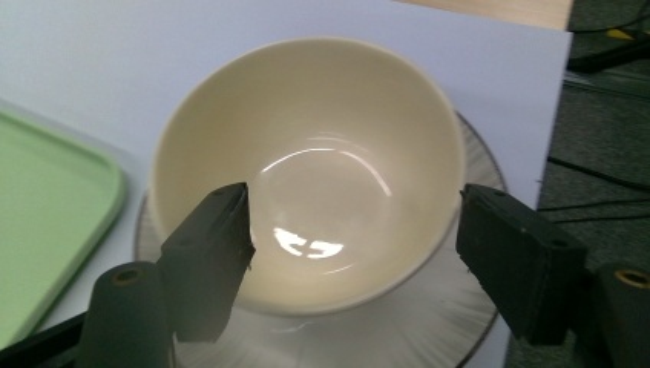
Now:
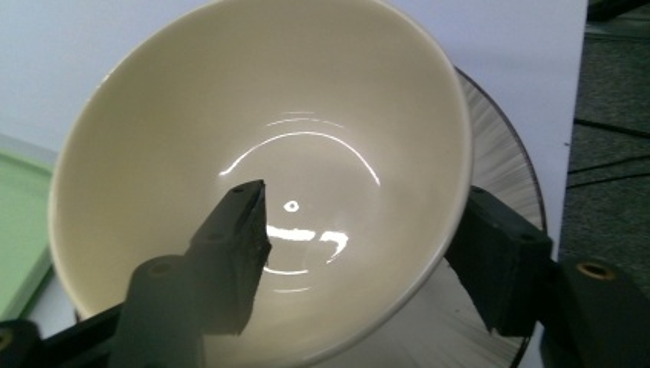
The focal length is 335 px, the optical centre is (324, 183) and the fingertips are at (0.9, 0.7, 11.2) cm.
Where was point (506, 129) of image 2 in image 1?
[491, 164]
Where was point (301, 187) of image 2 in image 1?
[320, 194]
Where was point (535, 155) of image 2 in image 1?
[512, 187]
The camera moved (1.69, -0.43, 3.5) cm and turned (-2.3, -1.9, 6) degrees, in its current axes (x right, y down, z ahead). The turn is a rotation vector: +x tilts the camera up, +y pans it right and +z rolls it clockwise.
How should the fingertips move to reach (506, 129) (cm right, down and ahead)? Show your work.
In image 1: (491, 164)
Lens distortion: small
Without the rotation = (491, 164) rotated by (2.3, 1.9, -6) degrees = (502, 132)
Parallax in x = 502 - 506 = -4 px, too small to triangulate
Depth ≈ 13.1 cm
Right of the camera = (x - centre x) · depth / focal length = (506 - 324) · 13.1 / 335 = 7.1 cm
Down from the camera = (y - centre y) · depth / focal length = (129 - 183) · 13.1 / 335 = -2.1 cm
Offset = (right, down, depth) - fingertips = (7.1, -2.1, 13.1) - (0.9, 0.7, 11.2) = (6.2, -2.8, 1.9) cm
Between the fingers? no
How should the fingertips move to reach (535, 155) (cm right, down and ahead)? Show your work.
In image 1: (512, 187)
Lens distortion: small
Without the rotation = (512, 187) rotated by (2.3, 1.9, -6) degrees = (526, 153)
Parallax in x = 526 - 535 = -9 px, too small to triangulate
Depth ≈ 15.7 cm
Right of the camera = (x - centre x) · depth / focal length = (535 - 324) · 15.7 / 335 = 9.9 cm
Down from the camera = (y - centre y) · depth / focal length = (155 - 183) · 15.7 / 335 = -1.3 cm
Offset = (right, down, depth) - fingertips = (9.9, -1.3, 15.7) - (0.9, 0.7, 11.2) = (9.0, -2.0, 4.5) cm
Between the fingers? no
